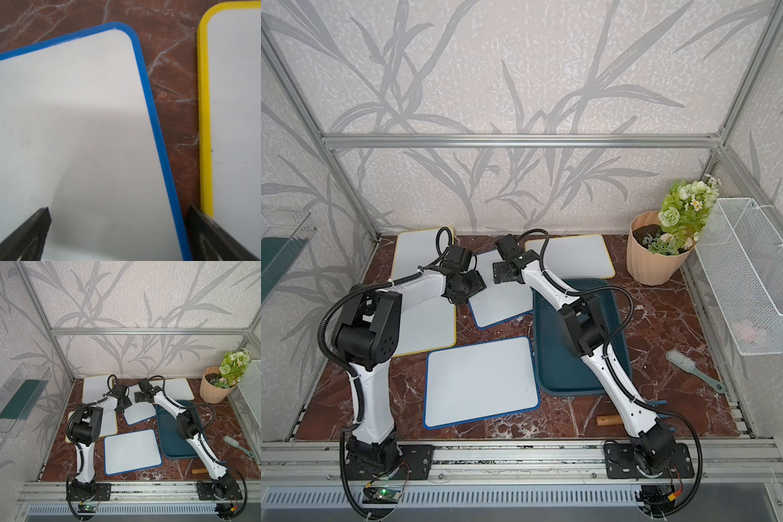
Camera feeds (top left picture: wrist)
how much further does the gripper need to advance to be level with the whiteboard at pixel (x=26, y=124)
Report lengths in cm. Approx. 4.6 centimeters.
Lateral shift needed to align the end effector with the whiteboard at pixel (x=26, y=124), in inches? It comes to 2.9 inches left.
